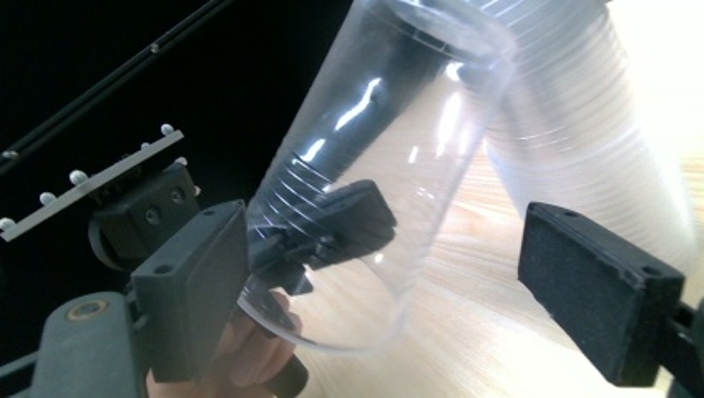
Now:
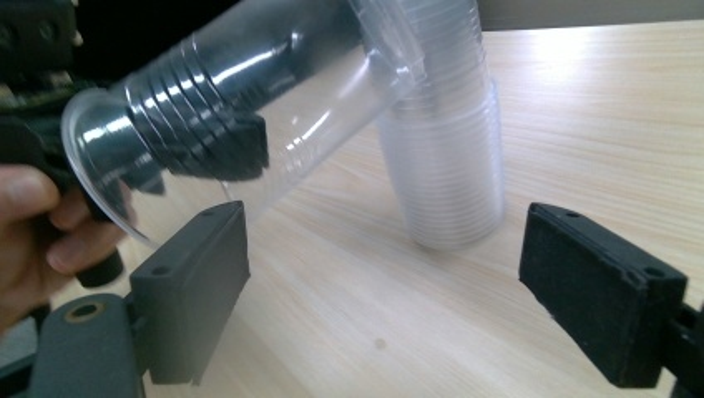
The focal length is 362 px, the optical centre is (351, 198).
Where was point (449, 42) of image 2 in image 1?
[574, 61]
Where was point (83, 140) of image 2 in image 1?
hidden
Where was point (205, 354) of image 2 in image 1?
on the gripper
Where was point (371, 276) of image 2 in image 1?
[522, 337]
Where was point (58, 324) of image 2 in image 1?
on the gripper
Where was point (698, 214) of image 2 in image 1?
out of view
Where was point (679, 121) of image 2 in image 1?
out of view
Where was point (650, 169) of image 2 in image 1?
out of view
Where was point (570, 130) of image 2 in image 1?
out of view
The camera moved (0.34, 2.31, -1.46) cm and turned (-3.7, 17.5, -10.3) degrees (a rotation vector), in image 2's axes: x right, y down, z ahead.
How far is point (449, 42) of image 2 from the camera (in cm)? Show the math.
Same point in image 1: (574, 61)
Lens distortion: small
Corrected for the turn = (574, 61) rotated by (3.7, -17.5, 10.3) degrees = (465, 82)
Disparity in y = 82 − 42 = 40 px
Pixels from centre = 82 − 198 = -116 px
Depth = (focal length × move down − pixels from centre × move ahead) ÷ disparity = (362 × 2.31 − (-116) × (-1.46)) ÷ 40 = (836.22 − 169.36) ÷ 40 = 666.86 ÷ 40 = 16.7 cm
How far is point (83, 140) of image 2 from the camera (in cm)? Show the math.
Same point in image 1: hidden, so can't triangulate
Estimated depth ≈ 11.4 cm
